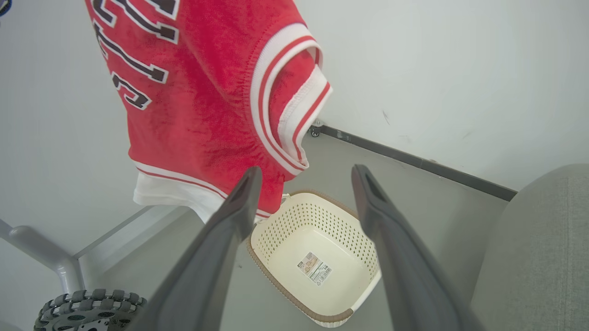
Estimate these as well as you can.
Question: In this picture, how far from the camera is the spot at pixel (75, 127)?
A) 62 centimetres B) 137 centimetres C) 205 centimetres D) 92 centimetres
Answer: A

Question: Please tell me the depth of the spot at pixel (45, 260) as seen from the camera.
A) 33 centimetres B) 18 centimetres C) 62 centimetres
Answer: C

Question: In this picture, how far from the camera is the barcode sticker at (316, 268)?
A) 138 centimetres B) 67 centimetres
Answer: B

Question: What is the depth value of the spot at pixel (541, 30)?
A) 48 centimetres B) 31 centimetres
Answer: A

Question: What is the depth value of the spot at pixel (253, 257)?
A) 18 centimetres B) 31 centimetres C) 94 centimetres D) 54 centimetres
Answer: D

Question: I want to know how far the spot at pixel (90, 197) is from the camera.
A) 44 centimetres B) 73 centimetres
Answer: B

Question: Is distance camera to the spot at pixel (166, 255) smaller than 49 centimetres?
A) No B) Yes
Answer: A

